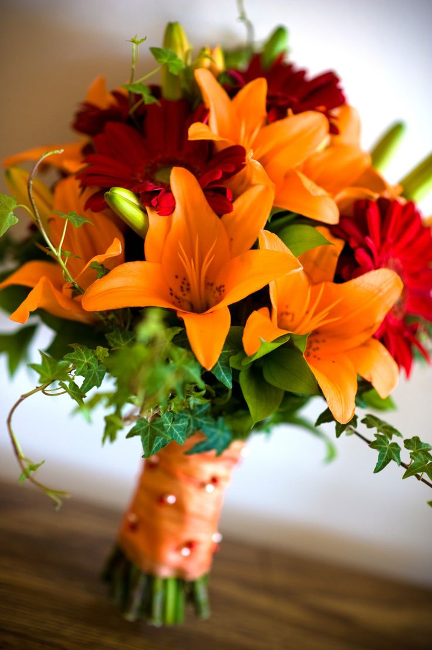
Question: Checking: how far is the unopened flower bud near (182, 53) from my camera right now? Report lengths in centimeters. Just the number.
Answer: 58.1

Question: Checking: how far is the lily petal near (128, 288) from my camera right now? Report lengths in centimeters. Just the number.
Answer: 47.4

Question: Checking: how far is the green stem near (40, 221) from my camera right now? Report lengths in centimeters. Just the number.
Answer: 49.0

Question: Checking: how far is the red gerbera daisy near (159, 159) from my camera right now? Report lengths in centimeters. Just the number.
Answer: 53.9

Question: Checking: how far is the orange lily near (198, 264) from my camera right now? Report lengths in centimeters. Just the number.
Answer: 50.6

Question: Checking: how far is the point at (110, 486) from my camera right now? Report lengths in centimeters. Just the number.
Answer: 80.0

